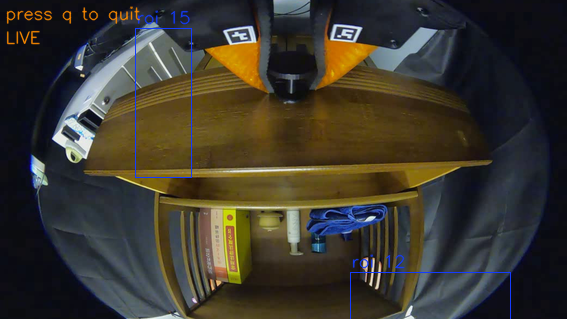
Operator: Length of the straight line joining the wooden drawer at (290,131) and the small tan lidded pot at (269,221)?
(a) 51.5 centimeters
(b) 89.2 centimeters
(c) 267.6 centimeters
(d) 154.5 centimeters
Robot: (a)
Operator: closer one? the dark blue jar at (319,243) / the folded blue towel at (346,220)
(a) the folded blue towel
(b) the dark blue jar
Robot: (a)
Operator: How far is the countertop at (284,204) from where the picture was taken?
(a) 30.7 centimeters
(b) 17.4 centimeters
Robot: (a)
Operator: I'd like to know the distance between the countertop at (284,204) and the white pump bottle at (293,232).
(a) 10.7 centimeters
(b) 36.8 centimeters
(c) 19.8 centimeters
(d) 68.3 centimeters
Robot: (b)
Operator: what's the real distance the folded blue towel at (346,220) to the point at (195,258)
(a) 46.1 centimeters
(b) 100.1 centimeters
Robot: (a)
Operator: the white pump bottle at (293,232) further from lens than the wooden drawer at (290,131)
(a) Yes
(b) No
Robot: (a)
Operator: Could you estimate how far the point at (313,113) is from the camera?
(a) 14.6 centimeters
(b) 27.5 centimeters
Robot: (a)
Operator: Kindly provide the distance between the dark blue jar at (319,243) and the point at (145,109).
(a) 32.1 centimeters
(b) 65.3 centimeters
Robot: (b)
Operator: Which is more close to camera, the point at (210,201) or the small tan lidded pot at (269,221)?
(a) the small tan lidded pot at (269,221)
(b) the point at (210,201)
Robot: (b)
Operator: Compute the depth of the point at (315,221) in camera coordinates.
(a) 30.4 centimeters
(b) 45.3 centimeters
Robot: (b)
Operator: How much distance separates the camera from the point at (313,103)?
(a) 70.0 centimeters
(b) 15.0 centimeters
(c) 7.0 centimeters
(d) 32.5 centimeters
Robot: (b)
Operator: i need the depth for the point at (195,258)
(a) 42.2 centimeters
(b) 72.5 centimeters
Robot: (a)
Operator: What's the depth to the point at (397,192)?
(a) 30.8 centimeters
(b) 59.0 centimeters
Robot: (a)
